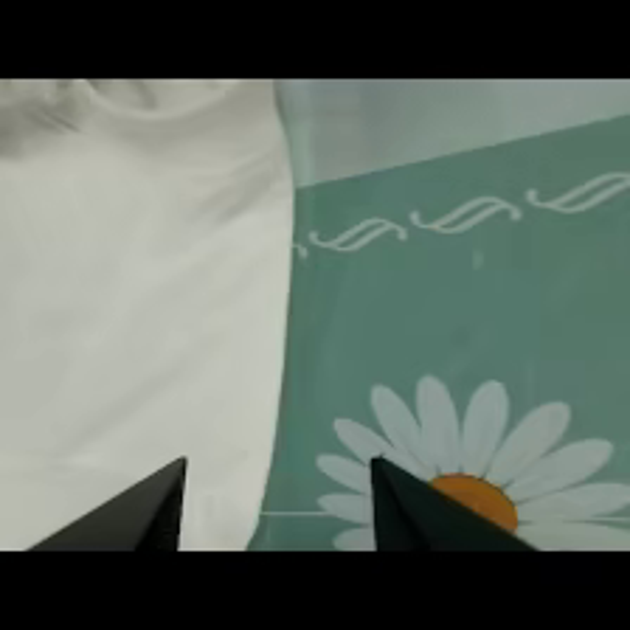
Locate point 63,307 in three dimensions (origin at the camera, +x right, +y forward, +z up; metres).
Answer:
(-0.093, 0.285, 0.019)

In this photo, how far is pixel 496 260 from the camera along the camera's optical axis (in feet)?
0.703

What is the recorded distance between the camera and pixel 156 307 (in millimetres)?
269

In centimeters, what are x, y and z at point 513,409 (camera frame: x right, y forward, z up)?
(8.8, 23.6, -2.1)

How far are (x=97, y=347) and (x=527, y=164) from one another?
190 millimetres

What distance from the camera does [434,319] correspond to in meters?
0.231

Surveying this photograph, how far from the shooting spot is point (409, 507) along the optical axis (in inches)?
6.25

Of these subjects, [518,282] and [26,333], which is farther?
[26,333]

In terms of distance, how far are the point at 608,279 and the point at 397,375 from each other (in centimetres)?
7.8

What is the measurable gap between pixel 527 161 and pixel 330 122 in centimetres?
6.3

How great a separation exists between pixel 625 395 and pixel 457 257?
2.92 inches

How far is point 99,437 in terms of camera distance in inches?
12.41

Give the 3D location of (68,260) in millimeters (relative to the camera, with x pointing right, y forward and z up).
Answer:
(-86, 272, 38)

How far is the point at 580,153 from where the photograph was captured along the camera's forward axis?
0.192 m

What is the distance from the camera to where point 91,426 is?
0.314 metres

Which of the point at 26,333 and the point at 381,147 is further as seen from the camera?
the point at 26,333

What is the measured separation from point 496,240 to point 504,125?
36mm

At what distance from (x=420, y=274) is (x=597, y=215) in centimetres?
5.7

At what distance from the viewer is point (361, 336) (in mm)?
244

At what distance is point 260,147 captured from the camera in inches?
8.77
